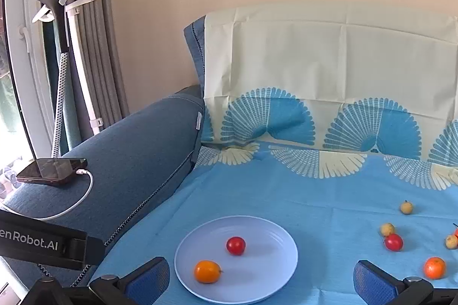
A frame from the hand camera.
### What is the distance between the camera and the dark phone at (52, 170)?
40.1 centimetres

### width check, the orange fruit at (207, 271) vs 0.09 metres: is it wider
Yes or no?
No

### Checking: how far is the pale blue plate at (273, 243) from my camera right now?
48.1 centimetres

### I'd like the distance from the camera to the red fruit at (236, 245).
46.2 centimetres

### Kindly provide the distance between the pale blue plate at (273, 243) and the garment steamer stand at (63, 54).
82.9 centimetres

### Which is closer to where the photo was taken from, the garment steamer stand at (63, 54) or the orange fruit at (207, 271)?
The orange fruit

